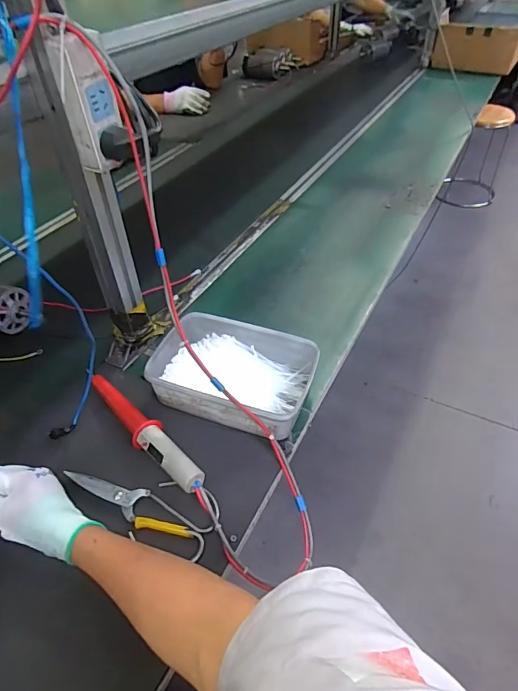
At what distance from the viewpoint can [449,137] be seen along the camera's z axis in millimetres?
1397

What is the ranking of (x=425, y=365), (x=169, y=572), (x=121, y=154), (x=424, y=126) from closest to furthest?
(x=169, y=572), (x=121, y=154), (x=424, y=126), (x=425, y=365)

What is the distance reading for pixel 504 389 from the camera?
1.576 metres

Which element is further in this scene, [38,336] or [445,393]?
[445,393]

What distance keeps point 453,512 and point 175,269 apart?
1058 mm

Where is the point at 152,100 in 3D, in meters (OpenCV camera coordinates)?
(-0.382, -0.881, 1.589)

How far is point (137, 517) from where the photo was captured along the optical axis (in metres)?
0.533

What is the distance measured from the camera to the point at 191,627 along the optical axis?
1.263 ft

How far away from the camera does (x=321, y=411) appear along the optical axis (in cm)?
142.3

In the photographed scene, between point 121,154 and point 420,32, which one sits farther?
point 420,32

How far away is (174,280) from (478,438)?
115.4 cm

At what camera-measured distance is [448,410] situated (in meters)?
1.522

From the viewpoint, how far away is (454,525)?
126.4 cm

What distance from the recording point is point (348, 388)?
1509 mm

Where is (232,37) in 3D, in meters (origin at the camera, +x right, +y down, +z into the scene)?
(-0.043, -0.501, 0.718)

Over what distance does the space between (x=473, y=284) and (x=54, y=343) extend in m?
1.885

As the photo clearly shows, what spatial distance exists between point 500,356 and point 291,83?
1.397m

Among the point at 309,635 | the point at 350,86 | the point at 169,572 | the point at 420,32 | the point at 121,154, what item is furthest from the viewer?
the point at 420,32

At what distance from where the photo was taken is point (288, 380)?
0.653m

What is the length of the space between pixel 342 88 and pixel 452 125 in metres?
0.616

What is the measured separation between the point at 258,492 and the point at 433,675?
0.317m

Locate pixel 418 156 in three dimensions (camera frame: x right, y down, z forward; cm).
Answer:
(47.0, -55.7, 130.1)

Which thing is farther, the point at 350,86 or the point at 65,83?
the point at 350,86
